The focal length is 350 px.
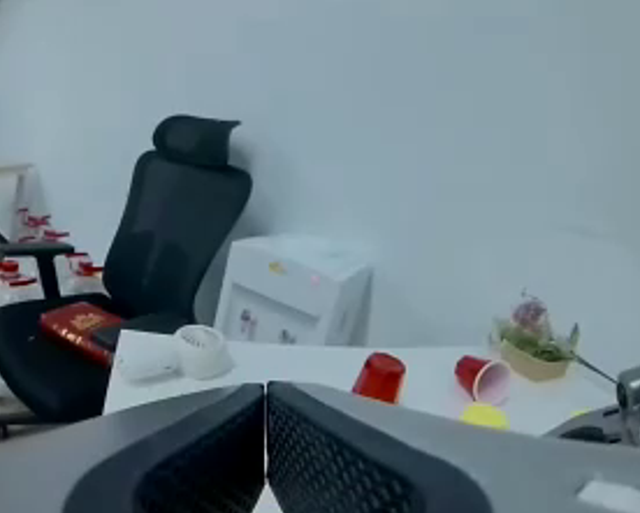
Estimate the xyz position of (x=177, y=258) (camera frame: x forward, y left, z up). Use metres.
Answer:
(1.027, 0.439, -0.015)

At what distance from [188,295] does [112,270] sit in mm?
372

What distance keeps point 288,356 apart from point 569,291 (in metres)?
0.76

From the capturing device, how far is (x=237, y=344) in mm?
535

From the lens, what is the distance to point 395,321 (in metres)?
1.03

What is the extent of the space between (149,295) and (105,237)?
722 millimetres

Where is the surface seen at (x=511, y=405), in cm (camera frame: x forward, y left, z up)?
(55.3, -32.1, -25.2)

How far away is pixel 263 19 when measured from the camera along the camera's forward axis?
3.544ft

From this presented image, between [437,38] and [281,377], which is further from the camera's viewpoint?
[437,38]

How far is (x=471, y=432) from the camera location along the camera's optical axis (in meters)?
0.08

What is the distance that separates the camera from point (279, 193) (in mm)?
1134

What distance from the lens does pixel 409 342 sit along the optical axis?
1021mm

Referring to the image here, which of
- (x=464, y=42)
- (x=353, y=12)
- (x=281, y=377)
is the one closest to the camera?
(x=281, y=377)

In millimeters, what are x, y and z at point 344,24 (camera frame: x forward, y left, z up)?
(976, -98, 735)

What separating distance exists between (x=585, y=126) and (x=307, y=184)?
2.647ft

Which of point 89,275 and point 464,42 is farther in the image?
point 89,275

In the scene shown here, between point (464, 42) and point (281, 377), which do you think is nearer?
point (281, 377)

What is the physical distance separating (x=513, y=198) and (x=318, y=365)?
27.00 inches

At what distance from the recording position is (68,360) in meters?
0.77

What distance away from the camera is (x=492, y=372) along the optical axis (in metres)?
0.55

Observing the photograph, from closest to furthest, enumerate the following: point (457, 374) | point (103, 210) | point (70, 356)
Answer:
point (457, 374) → point (70, 356) → point (103, 210)

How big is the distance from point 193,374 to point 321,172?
788 mm

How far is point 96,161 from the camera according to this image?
1.52 m
